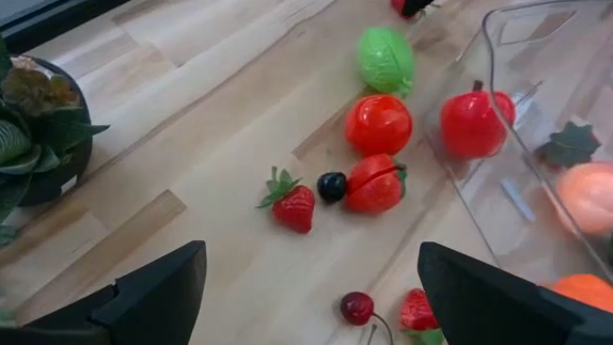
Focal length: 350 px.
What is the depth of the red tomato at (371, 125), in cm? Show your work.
Actual size ≈ 5.5 cm
Edges: (345, 125), (412, 125)
Apparent size = 412 - 345 = 67 px
Depth = focal length * actual size / apparent size = 350 * 5.5 / 67 = 28.7 cm
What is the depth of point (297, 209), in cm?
25.3
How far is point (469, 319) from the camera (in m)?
0.082
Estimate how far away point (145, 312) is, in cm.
6.8
